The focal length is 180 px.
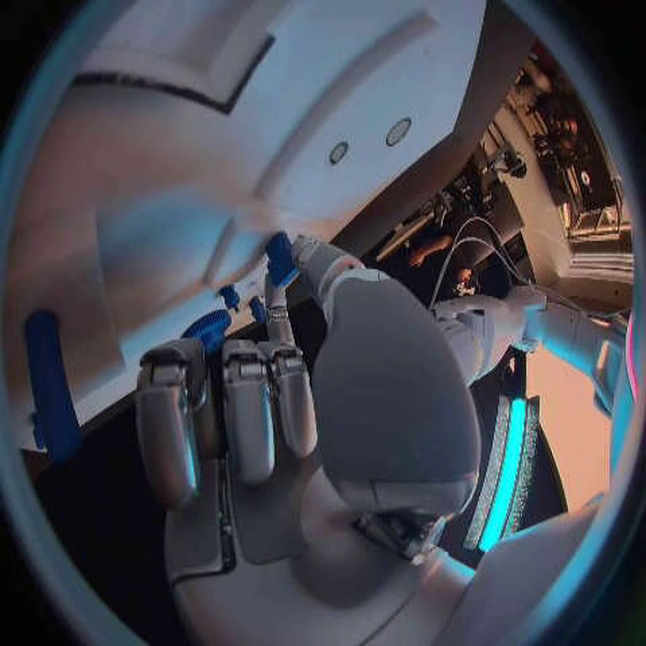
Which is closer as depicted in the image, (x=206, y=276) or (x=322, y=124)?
(x=322, y=124)

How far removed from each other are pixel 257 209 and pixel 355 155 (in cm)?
6.7

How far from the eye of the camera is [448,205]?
0.887 meters

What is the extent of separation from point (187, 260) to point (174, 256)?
1.1 cm

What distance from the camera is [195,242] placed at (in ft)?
0.262

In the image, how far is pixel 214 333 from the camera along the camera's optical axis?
17.6cm

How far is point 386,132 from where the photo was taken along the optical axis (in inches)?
3.36

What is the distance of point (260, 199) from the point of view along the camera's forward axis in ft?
0.285

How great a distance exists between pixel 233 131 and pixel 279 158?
28mm

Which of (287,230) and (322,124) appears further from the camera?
(287,230)

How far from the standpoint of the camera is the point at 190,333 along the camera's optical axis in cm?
15.2

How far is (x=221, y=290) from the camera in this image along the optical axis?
14.5 centimetres

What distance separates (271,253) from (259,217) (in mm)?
36

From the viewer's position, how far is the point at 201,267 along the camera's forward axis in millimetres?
100

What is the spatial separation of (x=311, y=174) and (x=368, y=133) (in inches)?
1.52

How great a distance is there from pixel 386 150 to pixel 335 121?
0.225 feet

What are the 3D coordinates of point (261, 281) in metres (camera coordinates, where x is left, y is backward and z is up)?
(0.063, -0.198, 0.037)

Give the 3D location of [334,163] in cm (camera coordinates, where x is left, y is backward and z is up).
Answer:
(-1.0, -9.1, 7.5)

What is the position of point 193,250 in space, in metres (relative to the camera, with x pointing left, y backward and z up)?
(0.068, -0.083, 0.031)

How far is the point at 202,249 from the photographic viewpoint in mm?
88

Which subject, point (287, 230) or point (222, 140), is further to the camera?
point (287, 230)
